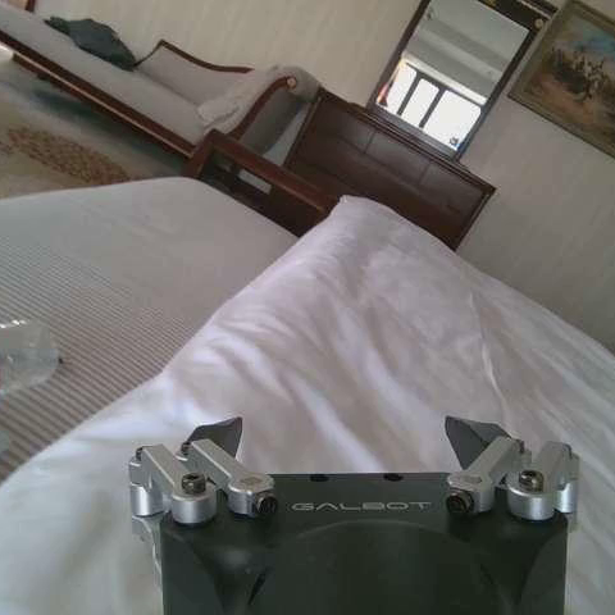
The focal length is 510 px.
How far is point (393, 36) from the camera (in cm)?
313.8
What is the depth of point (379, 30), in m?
3.140
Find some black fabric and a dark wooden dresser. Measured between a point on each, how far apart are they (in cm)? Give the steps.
Black fabric: at (90, 35), depth: about 296.5 cm
Dark wooden dresser: at (349, 153), depth: about 295.4 cm
Gap across the image: about 168.7 cm
Depth gap = 296.5 - 295.4 = 1.1 cm
Straight-line distance = sqrt(gap across the image^2 + depth gap^2) = sqrt(168.7^2 + 1.1^2) = 168.7 cm
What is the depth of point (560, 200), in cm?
325.9
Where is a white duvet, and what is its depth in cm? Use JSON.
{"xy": [372, 333], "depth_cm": 58.8}
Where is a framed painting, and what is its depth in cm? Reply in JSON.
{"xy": [593, 77], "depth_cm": 302.0}
